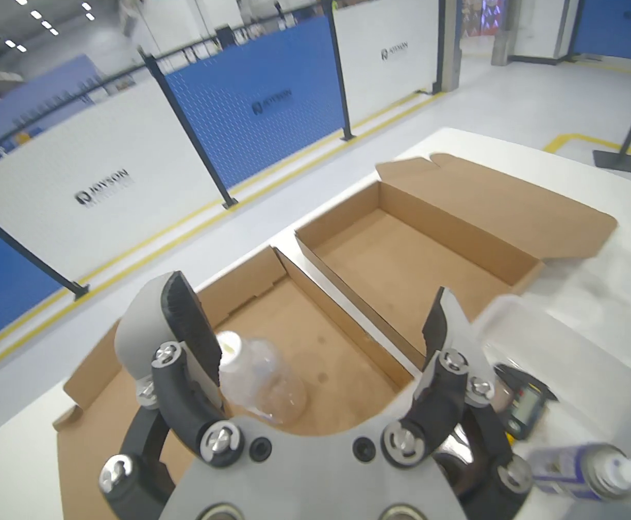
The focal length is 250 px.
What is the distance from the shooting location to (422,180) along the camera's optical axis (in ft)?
1.71

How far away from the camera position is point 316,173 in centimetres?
235.5

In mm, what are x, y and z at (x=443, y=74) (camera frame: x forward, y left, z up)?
(2909, -1501, 2185)

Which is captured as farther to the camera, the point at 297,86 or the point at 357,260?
the point at 297,86

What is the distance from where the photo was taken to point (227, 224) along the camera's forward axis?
2136mm

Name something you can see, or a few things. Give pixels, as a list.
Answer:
- clear plastic bottle [263,382]
- spray can [580,472]

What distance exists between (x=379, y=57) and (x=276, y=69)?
114.6cm

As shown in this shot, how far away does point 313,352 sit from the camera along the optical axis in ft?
1.20

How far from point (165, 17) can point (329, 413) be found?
3125mm

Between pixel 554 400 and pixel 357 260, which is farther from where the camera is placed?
pixel 357 260

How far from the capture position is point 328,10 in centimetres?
200.5

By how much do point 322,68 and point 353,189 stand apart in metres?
2.25

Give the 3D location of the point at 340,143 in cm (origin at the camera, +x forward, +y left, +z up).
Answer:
(265.0, -26.3, 122.5)

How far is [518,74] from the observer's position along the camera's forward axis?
292.4 cm

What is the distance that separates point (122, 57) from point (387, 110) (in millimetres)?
2632

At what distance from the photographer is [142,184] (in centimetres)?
191.7

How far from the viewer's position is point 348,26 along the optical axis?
217.4cm

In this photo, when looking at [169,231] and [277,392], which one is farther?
[169,231]
